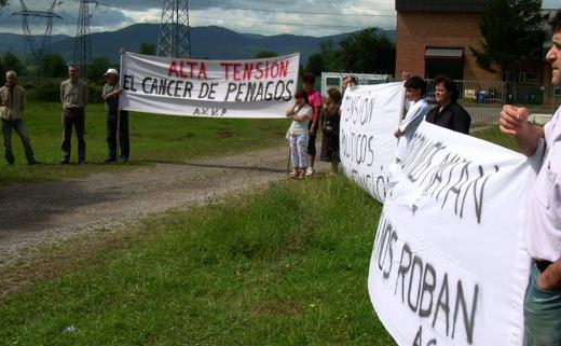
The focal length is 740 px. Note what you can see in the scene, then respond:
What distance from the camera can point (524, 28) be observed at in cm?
6712

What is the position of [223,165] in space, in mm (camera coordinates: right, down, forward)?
(-1177, -157, 15519)

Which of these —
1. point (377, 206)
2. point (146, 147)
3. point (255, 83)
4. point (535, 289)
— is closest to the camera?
point (535, 289)

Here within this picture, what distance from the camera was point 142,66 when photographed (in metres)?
15.7

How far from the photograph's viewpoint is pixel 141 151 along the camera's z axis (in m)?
18.4

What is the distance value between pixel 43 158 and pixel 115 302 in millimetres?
11726

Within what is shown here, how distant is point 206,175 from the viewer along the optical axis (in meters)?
13.8

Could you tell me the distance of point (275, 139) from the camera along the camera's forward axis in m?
22.5

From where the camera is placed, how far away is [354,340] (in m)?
5.05

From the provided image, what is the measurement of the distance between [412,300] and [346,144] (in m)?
7.46

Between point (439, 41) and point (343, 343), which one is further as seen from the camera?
point (439, 41)

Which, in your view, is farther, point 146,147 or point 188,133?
point 188,133

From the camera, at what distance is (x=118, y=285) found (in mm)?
6191

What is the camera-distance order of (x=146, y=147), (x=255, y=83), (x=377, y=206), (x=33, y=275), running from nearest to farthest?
(x=33, y=275) < (x=377, y=206) < (x=255, y=83) < (x=146, y=147)

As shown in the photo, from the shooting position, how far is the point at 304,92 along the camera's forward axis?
1300 cm

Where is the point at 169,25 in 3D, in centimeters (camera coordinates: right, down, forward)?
(-927, -1240, 6268)

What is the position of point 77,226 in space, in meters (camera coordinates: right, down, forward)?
(-2.39, 0.63, 8.82)

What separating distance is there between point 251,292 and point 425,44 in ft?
231

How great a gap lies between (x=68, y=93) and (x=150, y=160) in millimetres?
2226

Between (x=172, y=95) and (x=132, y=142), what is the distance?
257 inches

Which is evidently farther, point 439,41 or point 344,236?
point 439,41

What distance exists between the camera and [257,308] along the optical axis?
224 inches

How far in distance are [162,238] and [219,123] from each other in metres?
22.8
